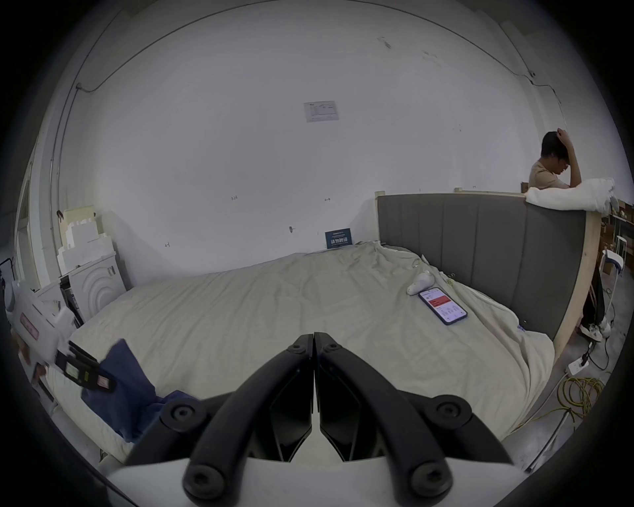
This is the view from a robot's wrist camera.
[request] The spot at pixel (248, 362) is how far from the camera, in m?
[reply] approximately 0.392 meters
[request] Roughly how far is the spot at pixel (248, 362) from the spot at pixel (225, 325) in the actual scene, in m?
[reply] approximately 0.208 meters
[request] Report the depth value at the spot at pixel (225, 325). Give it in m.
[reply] approximately 0.547 meters
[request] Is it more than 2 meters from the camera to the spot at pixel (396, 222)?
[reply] no
